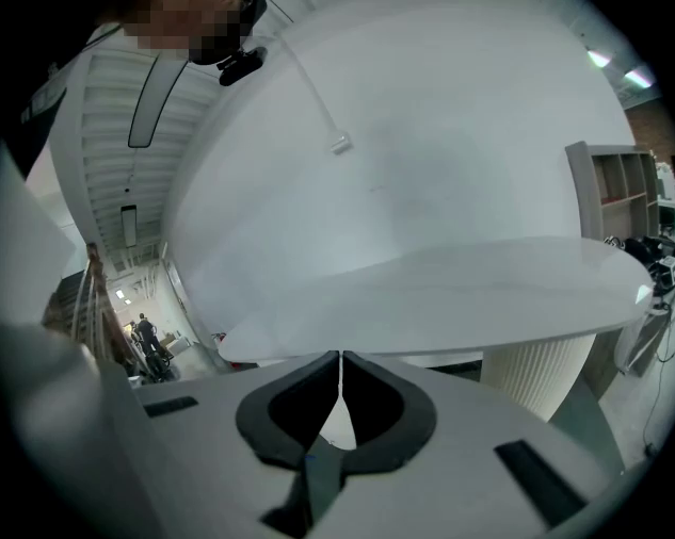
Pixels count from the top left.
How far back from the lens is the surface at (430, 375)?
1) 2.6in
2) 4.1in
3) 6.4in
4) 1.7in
1)
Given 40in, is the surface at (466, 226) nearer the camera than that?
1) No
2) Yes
2)
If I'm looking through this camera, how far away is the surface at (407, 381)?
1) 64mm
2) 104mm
1)
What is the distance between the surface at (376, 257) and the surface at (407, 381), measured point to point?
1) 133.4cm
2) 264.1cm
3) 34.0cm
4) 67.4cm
4)
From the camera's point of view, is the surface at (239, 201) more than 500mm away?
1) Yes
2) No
1)
